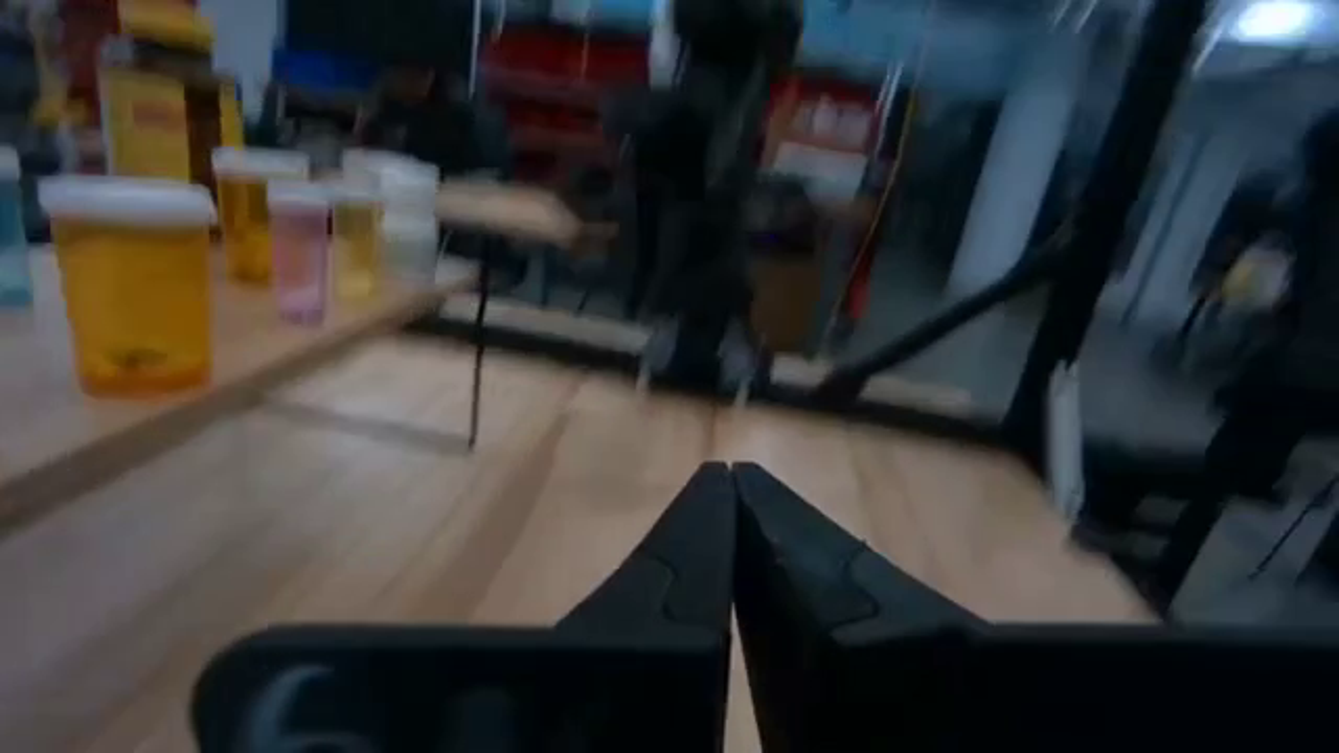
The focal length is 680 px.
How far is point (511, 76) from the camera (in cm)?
453.4
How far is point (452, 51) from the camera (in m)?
4.475
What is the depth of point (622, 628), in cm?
5.8
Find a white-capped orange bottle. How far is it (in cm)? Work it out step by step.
Position in the image: (128, 283)
Edge pixels: (127, 176), (127, 396)
Size in the image = 396 − 176 = 220 px
Actual size ≈ 7.7 cm
Depth = focal length × actual size ÷ size in the image = 680 × 7.7 ÷ 220 = 23.8 cm
